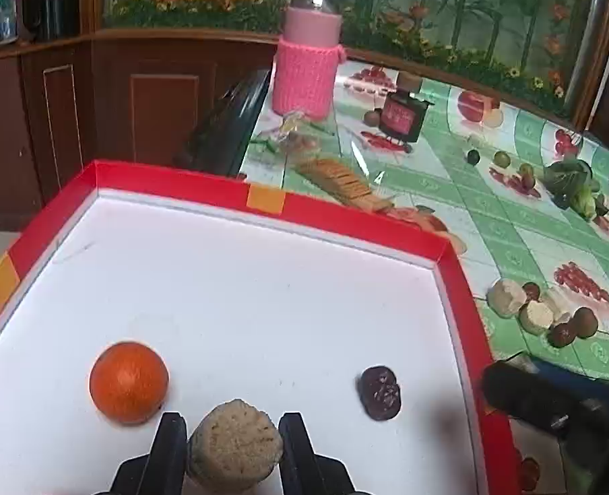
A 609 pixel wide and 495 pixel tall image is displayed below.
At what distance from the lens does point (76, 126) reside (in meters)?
1.247

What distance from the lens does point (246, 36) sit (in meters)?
1.161

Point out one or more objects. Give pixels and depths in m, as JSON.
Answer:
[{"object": "glossy orange", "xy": [129, 382], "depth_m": 0.137}, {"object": "wrinkled dark date", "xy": [381, 394], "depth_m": 0.180}]

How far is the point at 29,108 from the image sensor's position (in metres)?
1.081

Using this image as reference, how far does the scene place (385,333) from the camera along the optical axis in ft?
0.771

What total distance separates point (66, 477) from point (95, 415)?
0.031m

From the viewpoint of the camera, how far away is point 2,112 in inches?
41.35

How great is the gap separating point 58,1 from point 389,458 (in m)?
1.423

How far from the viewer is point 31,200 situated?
1.262m

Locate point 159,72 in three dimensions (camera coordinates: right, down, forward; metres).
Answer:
(-0.441, -0.587, 1.213)

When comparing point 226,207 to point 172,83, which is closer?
point 226,207

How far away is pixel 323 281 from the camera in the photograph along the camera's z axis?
256 mm

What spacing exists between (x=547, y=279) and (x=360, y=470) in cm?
28.4

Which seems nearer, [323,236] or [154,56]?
[323,236]

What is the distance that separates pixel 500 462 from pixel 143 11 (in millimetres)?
1440

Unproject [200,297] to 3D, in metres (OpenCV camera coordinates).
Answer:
(-0.056, 0.027, 0.218)

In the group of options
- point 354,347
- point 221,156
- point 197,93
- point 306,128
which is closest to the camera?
point 354,347

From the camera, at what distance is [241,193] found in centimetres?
27.7
